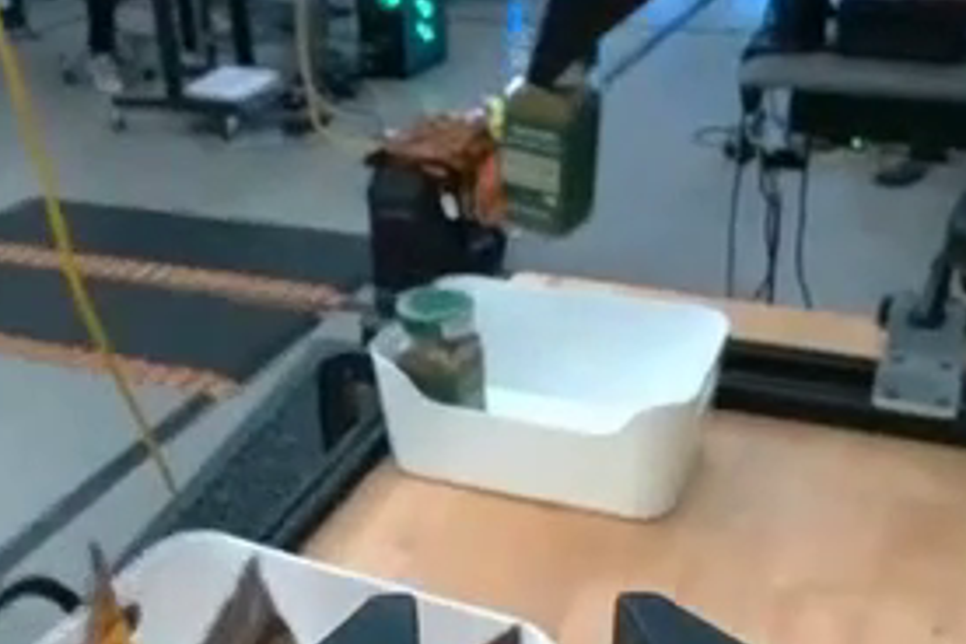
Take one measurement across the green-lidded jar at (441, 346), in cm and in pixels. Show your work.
True size ≈ 6.6 cm
Opposite edges: (441, 288), (441, 400)
Apparent size = 400 - 288 = 112 px
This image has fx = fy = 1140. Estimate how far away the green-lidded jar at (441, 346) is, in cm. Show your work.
Distance = focal length · true size / apparent size = 1140 · 6.6 / 112 = 67.2 cm
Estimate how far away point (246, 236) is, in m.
3.592
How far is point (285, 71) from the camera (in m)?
5.014
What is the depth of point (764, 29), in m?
1.062
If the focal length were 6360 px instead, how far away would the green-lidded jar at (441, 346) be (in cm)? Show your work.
Distance = focal length · true size / apparent size = 6360 · 6.6 / 112 = 374.8 cm
